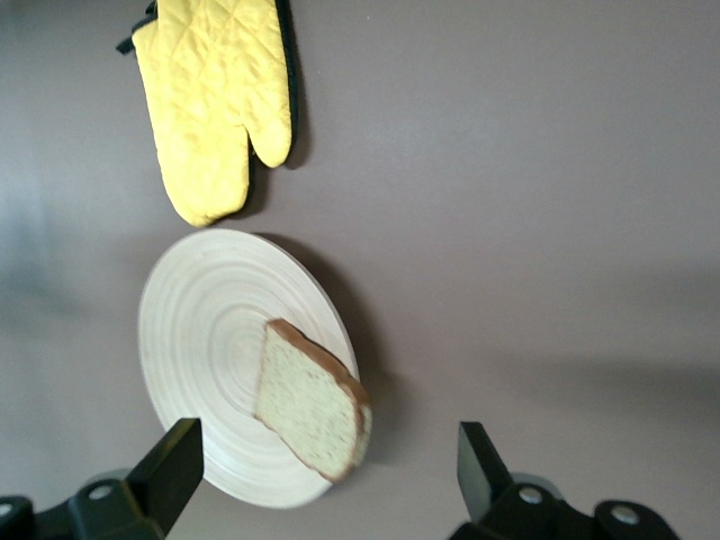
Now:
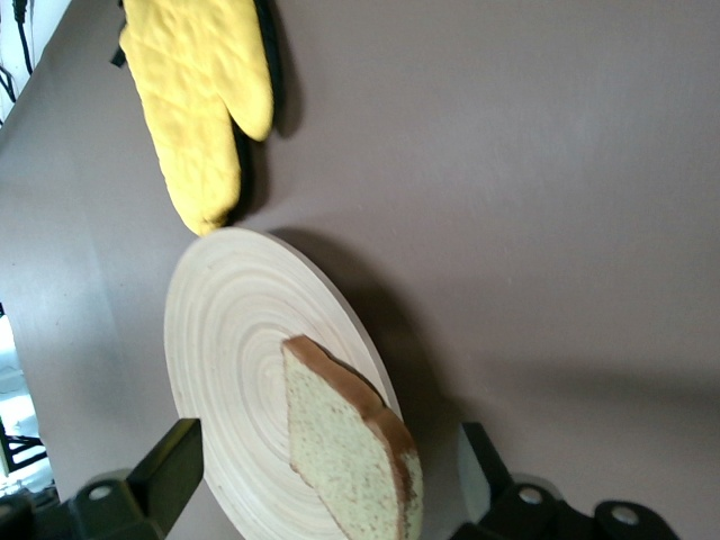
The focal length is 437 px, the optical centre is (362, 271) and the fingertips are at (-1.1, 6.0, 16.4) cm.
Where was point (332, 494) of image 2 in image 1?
[295, 434]
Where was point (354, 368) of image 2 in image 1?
[325, 347]
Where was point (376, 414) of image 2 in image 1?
[346, 380]
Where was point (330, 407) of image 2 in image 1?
[306, 373]
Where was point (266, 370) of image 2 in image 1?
[237, 341]
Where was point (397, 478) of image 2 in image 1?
[358, 421]
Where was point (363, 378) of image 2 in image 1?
[332, 355]
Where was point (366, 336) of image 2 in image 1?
[342, 326]
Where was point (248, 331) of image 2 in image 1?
[226, 308]
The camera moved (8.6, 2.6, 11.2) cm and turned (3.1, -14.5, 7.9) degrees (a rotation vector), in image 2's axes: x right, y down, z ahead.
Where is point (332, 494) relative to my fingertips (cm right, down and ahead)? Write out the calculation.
Same point in image 1: (295, 434)
Lens distortion: small
Corrected for the turn = (295, 434) rotated by (-3.1, 14.5, -7.9) degrees = (431, 462)
Disparity in x = 431 - 332 = 99 px
Pixels from centre = 431 - 362 = 69 px
Depth = (focal length · move right - pixels from centre · move ahead) / disparity = (437 · 8.6 - 69 · 11.2) / 99 = (3758.2 - 772.8) / 99 = 2985.4 / 99 = 30.2 cm
Right of the camera = (x - centre x) · depth / focal length = (332 - 362) · 30.2 / 437 = -2.1 cm
Down from the camera = (y - centre y) · depth / focal length = (494 - 271) · 30.2 / 437 = 15.4 cm
From the fingertips = (right, down, depth) - fingertips = (-2.1, 15.4, 30.2) - (-1.1, 6.0, 16.4) = (-1.0, 9.4, 13.8) cm
Is that point where the fingertips would close? no
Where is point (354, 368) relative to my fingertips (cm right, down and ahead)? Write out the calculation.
Same point in image 1: (325, 347)
Lens distortion: small
Corrected for the turn = (325, 347) rotated by (-3.1, 14.5, -7.9) degrees = (449, 370)
Disparity in x = 449 - 354 = 95 px
Pixels from centre = 449 - 362 = 87 px
Depth = (focal length · move right - pixels from centre · move ahead) / disparity = (437 · 8.6 - 87 · 11.2) / 95 = (3758.2 - 974.4) / 95 = 2783.8 / 95 = 29.3 cm
Right of the camera = (x - centre x) · depth / focal length = (354 - 362) · 29.3 / 437 = -0.5 cm
Down from the camera = (y - centre y) · depth / focal length = (368 - 271) · 29.3 / 437 = 6.5 cm
From the fingertips = (right, down, depth) - fingertips = (-0.5, 6.5, 29.3) - (-1.1, 6.0, 16.4) = (0.6, 0.5, 12.9) cm
Is that point where the fingertips would close? no
